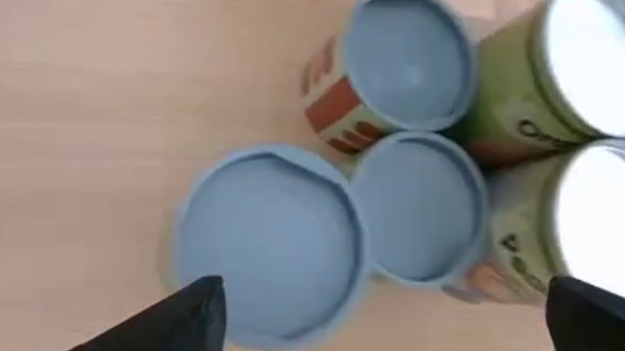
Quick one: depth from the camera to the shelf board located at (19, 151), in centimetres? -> 22.8 centimetres
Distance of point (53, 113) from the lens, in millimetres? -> 235 millimetres
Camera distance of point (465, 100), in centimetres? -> 22.9 centimetres
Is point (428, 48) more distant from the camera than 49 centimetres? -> No
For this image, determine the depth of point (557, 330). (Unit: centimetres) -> 9.9 centimetres
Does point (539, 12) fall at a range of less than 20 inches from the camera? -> Yes
